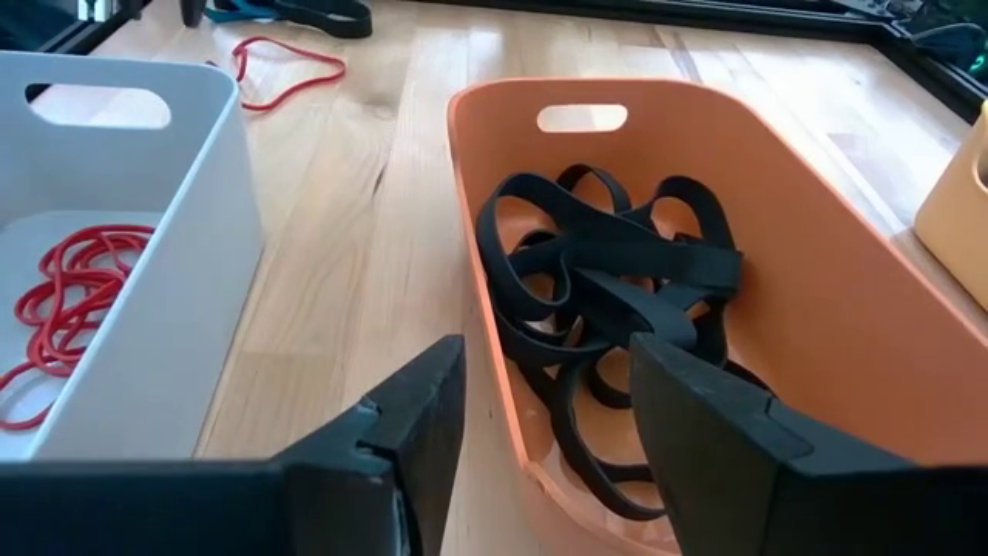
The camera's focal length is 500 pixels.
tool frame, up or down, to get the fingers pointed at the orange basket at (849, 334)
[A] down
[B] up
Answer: A
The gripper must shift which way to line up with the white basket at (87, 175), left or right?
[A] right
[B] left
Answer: B
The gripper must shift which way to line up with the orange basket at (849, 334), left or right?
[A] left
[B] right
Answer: B
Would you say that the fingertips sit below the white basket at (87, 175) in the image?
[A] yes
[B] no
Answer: A
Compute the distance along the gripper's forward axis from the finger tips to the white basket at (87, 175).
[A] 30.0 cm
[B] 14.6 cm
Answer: B
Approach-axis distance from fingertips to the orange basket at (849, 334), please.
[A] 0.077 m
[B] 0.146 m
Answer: A
